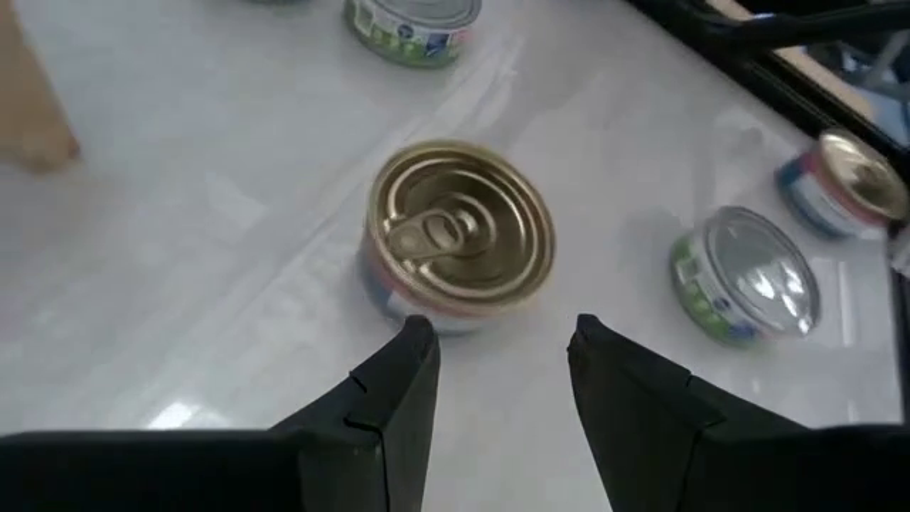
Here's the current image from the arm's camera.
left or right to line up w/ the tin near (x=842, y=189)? Pretty sure it's right.
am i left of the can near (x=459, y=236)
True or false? False.
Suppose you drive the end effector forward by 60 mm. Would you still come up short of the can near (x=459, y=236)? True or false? True.
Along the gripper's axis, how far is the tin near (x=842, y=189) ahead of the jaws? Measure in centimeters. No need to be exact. 24 cm forward.
